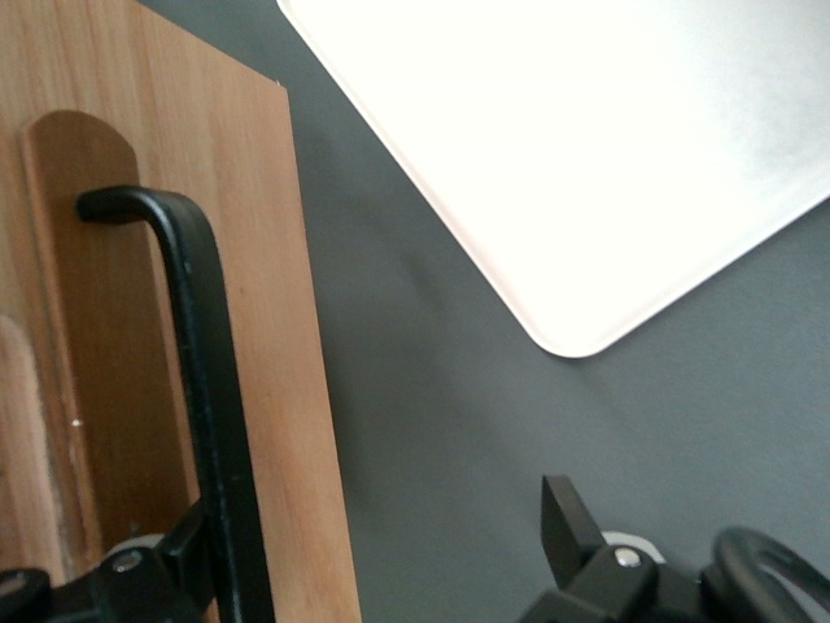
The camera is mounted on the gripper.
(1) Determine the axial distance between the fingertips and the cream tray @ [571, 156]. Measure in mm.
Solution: The gripper's remaining advance to be level with the cream tray @ [571, 156] is 190 millimeters.
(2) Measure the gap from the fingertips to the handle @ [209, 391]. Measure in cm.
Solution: Measured from the fingertips, the handle @ [209, 391] is 6.6 centimeters away.
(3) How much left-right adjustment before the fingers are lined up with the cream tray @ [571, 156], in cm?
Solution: The side offset from the fingertips to the cream tray @ [571, 156] works out to 10.7 centimeters to the right.
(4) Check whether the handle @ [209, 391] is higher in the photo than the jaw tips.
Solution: Yes.
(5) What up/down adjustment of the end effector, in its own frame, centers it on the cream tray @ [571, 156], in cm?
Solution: In the tool frame, the vertical correction needed to align with the cream tray @ [571, 156] is 13.2 centimeters up.
